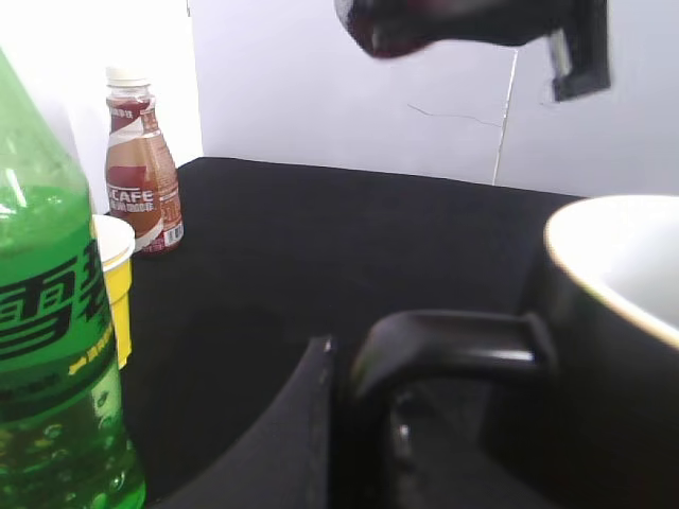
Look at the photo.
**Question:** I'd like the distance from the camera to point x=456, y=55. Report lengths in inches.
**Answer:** Close to 24.3 inches.

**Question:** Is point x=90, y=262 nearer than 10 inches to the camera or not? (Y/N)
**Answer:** Y

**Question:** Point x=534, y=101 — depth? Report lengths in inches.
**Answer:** Roughly 24.3 inches.

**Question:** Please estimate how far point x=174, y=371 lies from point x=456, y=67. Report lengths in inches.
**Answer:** The distance is about 18.9 inches.

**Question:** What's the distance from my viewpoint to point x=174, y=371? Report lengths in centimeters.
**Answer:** Somewhere near 32.1 centimeters.

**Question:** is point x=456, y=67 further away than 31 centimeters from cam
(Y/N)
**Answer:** Y

